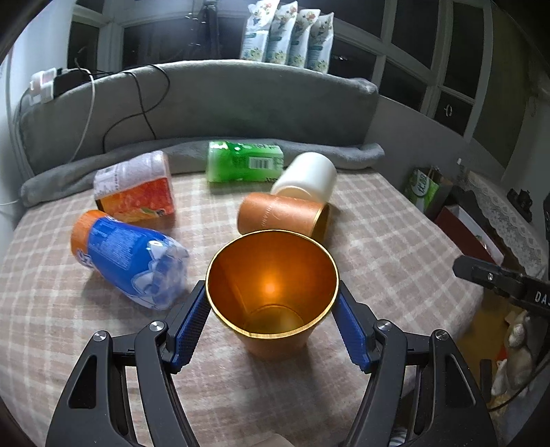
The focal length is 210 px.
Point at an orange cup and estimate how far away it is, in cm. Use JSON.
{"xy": [273, 292], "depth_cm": 16.1}
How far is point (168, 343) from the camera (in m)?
0.068
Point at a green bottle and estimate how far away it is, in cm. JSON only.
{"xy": [246, 162], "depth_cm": 30.8}
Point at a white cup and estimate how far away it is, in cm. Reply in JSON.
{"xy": [308, 177], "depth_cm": 24.1}
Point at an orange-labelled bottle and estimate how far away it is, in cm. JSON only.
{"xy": [136, 187], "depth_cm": 20.0}
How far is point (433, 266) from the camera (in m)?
0.248
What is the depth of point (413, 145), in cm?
53.5
